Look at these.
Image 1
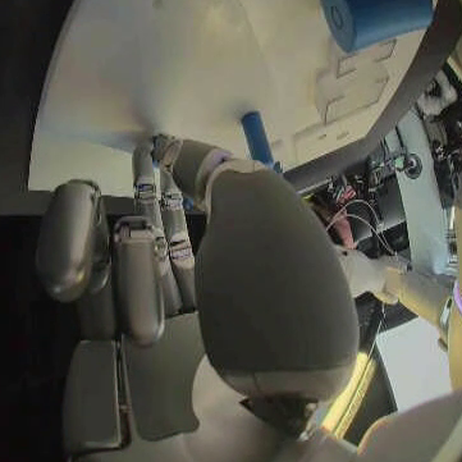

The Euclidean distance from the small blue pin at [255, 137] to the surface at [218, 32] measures 65 millimeters.
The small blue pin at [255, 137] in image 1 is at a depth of 119 millimeters.
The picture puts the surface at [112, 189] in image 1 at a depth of 174 millimeters.
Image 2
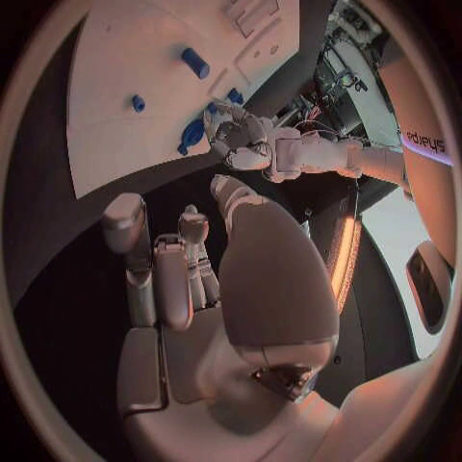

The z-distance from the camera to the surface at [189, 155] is 353 millimeters.
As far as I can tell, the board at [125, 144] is 144 millimeters from the camera.
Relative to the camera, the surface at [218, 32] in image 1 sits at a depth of 63 millimeters.
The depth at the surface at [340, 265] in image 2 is 450 millimeters.
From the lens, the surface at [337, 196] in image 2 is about 2477 millimeters away.
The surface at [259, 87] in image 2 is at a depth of 272 millimeters.
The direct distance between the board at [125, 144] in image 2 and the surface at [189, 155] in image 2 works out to 225 millimeters.
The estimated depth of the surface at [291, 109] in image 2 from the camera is 1253 millimeters.
